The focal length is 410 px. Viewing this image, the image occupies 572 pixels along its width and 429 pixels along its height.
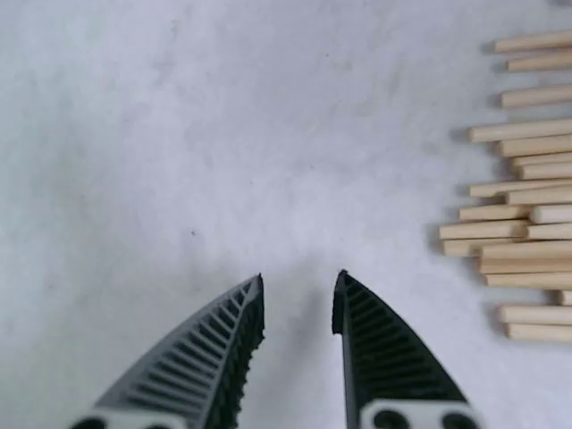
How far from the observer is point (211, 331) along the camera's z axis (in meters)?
0.098

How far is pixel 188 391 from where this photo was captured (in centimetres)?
8.3

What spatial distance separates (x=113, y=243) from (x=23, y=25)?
92 millimetres

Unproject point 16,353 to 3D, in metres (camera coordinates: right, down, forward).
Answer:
(-0.090, 0.050, 0.140)

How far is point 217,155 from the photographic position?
0.450ft

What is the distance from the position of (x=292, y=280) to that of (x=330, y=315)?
16 millimetres

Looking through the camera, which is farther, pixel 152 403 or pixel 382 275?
pixel 382 275

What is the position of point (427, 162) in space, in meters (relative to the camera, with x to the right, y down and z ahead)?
(0.047, -0.015, 0.128)

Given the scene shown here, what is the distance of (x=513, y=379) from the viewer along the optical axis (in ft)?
0.390

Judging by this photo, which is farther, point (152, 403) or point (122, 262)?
point (122, 262)

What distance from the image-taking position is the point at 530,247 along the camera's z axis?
0.111 meters

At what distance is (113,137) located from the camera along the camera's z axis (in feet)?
0.468

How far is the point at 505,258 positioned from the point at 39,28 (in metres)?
0.177

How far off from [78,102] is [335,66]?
92 millimetres

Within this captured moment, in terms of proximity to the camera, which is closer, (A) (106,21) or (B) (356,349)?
(B) (356,349)

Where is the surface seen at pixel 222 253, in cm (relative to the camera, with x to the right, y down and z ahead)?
(-1.8, 1.5, 13.4)

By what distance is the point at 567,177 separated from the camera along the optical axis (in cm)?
11.3

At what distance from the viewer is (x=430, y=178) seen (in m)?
0.127

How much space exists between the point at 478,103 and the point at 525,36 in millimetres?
26

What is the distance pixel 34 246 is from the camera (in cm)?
14.3

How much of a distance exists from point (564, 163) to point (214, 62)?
112mm
